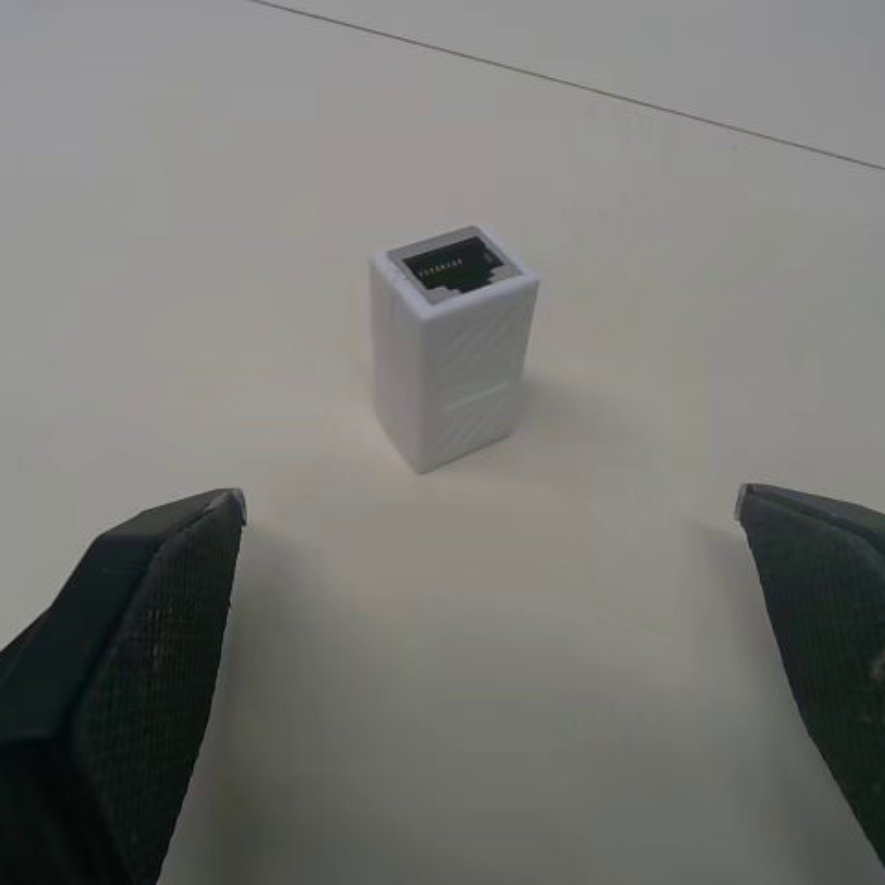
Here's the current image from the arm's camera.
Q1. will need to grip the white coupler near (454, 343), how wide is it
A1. 2.3 cm

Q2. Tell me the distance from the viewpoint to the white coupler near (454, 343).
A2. 10.1 cm

